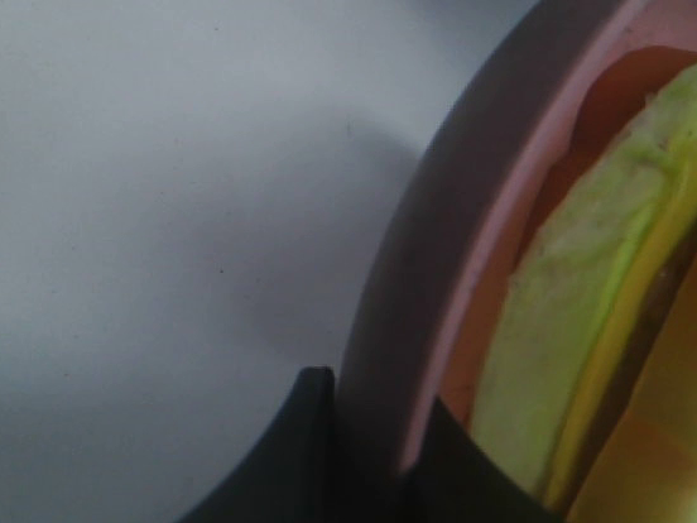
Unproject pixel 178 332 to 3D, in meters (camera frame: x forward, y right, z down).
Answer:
(0.241, -0.064, 0.027)

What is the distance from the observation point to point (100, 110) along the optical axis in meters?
0.208

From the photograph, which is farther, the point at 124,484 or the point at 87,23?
the point at 124,484

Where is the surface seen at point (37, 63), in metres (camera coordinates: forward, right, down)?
(0.194, -0.095, -0.060)

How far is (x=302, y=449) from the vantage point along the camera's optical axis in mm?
86

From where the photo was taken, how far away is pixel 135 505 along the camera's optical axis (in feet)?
0.799

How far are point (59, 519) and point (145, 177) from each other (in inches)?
4.86

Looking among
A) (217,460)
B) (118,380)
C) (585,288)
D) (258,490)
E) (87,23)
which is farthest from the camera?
(217,460)

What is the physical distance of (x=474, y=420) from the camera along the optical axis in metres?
0.119

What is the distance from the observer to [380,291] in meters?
0.086

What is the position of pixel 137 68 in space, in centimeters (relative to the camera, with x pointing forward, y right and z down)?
(21.3, -7.1, -6.5)

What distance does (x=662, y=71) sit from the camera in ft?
0.392

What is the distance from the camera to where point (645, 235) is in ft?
0.370

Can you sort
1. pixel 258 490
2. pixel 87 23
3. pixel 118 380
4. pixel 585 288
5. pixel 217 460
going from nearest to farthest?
pixel 258 490 → pixel 585 288 → pixel 87 23 → pixel 118 380 → pixel 217 460

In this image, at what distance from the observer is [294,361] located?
280mm

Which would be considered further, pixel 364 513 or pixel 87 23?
pixel 87 23

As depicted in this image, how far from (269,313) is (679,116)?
0.604 ft

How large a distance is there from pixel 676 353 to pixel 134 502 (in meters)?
0.204

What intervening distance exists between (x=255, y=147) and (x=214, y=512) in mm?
191

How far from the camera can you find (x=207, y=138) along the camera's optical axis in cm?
23.4

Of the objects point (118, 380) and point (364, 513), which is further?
point (118, 380)

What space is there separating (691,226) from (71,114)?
0.179 meters
